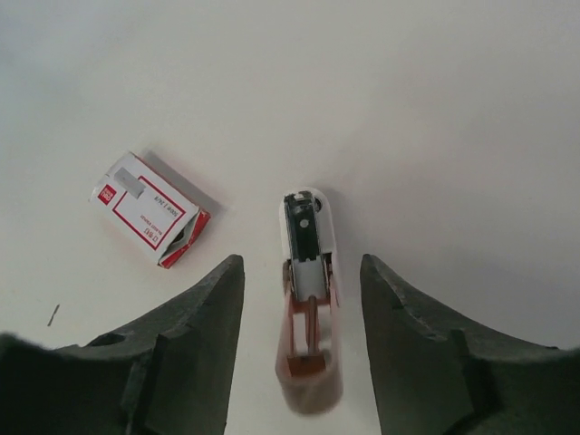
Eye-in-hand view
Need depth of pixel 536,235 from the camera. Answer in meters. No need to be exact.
0.18
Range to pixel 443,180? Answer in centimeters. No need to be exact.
21
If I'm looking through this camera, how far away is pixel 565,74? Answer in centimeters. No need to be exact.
22
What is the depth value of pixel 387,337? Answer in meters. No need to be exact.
0.10
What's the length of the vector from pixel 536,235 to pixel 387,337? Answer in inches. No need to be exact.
5
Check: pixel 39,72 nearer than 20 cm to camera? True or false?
False.
